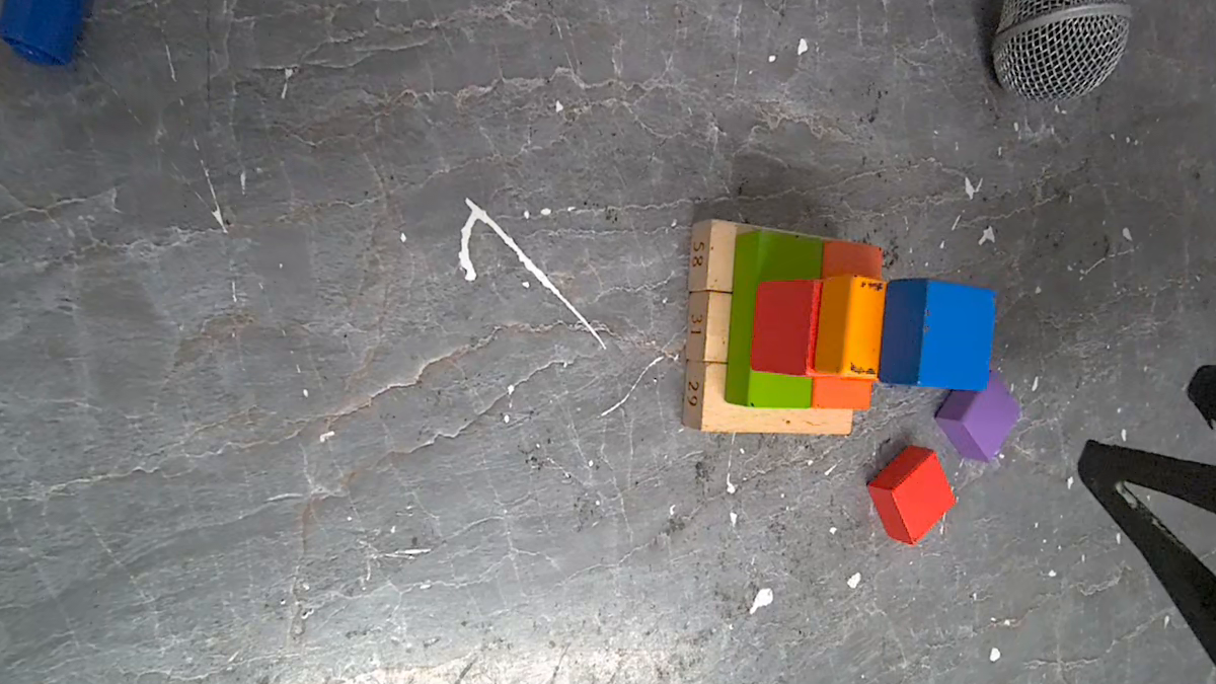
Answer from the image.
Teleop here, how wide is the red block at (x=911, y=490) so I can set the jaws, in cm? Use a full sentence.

The real width of the red block at (x=911, y=490) is roughly 3.5 cm.

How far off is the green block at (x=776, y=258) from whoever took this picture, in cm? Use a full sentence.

The z-distance from the camera to the green block at (x=776, y=258) is 24.8 cm.

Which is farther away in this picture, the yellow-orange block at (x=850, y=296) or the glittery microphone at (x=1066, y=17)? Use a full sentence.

Comparing the glittery microphone at (x=1066, y=17) and the yellow-orange block at (x=850, y=296), the more distant object is the glittery microphone.

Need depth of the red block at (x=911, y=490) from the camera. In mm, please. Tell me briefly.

The red block at (x=911, y=490) sits 305 mm from the camera.

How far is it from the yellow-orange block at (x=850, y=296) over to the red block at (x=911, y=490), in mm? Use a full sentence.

The segment joining the yellow-orange block at (x=850, y=296) and the red block at (x=911, y=490) has a length of 135 mm.

